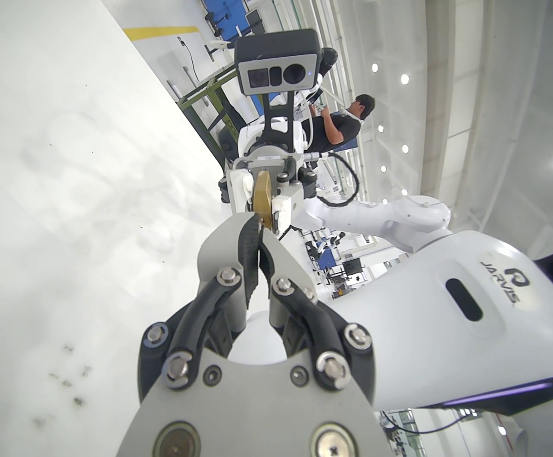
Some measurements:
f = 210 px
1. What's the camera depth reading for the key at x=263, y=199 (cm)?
Looks like 12.9 cm.
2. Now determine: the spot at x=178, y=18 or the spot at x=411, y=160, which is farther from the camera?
The spot at x=411, y=160 lies farther out.
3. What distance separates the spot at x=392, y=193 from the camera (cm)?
574.1 cm from the camera.
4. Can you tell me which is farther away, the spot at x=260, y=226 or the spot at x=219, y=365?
Probably the spot at x=260, y=226.
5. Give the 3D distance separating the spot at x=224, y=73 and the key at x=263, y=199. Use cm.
It comes to 194.9 cm.
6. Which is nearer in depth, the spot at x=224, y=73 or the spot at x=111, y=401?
That would be the spot at x=111, y=401.
